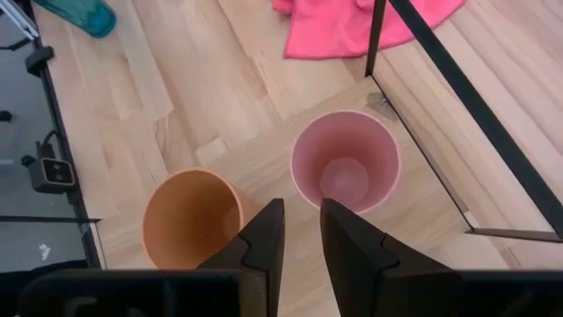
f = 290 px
Q: If a tool sweeps the orange-brown cup at pixel (200, 210) rightward in the camera image, does the orange-brown cup at pixel (200, 210) get closer to the pale pink cup at pixel (345, 155)?
A: yes
Q: Were the orange-brown cup at pixel (200, 210) and the pale pink cup at pixel (345, 155) swapped, would the camera then see the orange-brown cup at pixel (200, 210) to the left or right of the pale pink cup at pixel (345, 155)?
A: right
